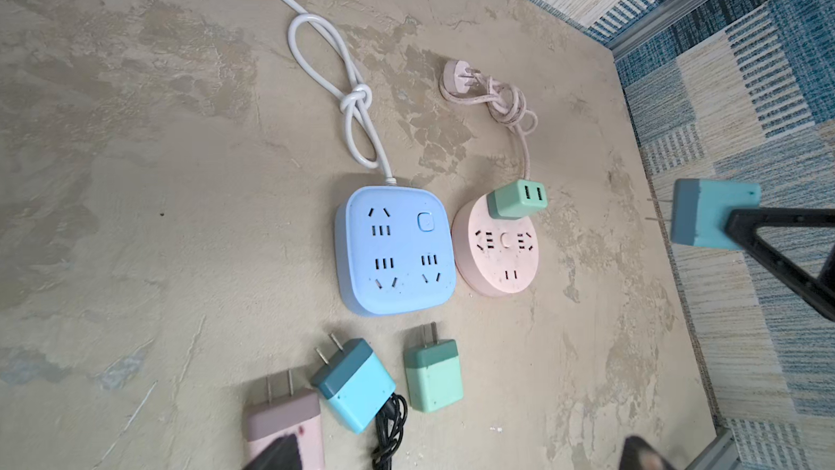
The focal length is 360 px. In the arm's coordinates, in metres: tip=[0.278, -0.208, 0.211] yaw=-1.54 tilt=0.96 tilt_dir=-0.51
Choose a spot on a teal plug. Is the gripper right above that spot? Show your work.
Teal plug: at (429, 361)
Spot straight below the gripper: (284, 369)
Error right in the image ~ 0.101 m
Error up in the image ~ 0.002 m
Image right, in the arm's axes = (cos(yaw), sin(yaw)) = (cos(-1.54), sin(-1.54)) = (0.031, -1.000)
Image up, in the arm's axes = (-sin(yaw), cos(yaw)) = (1.000, 0.031)
Move = error right * image right + error up * image up = 0.101 * (0.031, -1.000) + 0.002 * (1.000, 0.031) = (0.005, -0.101) m
Goal = tip + move = (0.278, -0.208) + (0.005, -0.101) = (0.283, -0.309) m
Length of the move = sqrt(0.005**2 + (-0.101)**2) = 0.101 m
Lined up (within 0.02 m)? 0.101 >= 0.02, so no
